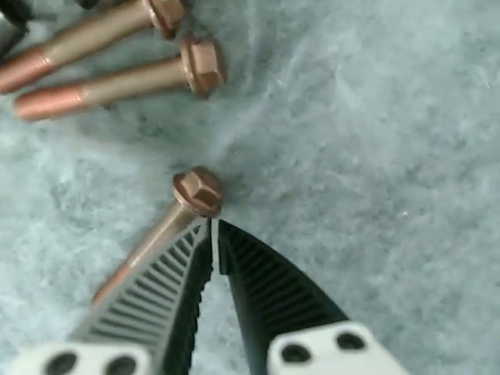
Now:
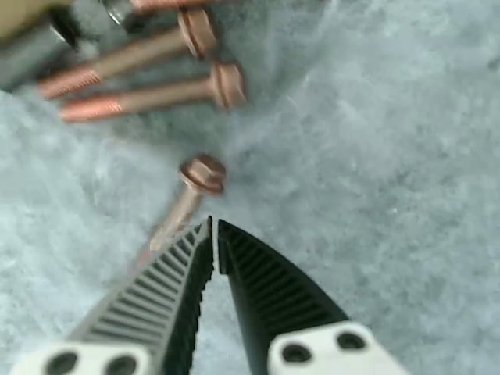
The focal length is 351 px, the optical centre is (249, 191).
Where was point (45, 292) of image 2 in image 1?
[15, 310]
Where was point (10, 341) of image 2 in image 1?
out of view
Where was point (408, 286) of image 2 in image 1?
[422, 298]
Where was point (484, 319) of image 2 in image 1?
out of view
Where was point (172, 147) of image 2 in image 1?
[145, 145]
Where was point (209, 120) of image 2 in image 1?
[186, 113]
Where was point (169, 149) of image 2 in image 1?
[143, 147]
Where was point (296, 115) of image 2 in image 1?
[286, 103]
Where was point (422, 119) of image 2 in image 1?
[434, 104]
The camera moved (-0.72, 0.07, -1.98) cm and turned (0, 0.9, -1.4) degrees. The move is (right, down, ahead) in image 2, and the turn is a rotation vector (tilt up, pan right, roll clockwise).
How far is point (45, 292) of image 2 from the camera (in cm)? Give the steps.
Match in image 1: (15, 310)
Lens distortion: small
Corrected for the turn = (15, 310) rotated by (0, -0.9, 1.4) degrees = (4, 305)
Shift in x = 4 − 45 = -41 px
Pixels from centre = 4 − 249 = -245 px
Depth = (focal length × move right − pixels from centre × move ahead) ÷ shift = (351 × (-0.72) − (-245) × (-1.98)) ÷ (-41) = (-252.72 − 485.1) ÷ (-41) = -737.82 ÷ (-41) = 18.0 cm
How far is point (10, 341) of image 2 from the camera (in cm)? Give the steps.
Match in image 1: out of view, so can't triangulate
Depth by eye ≈ 18.7 cm
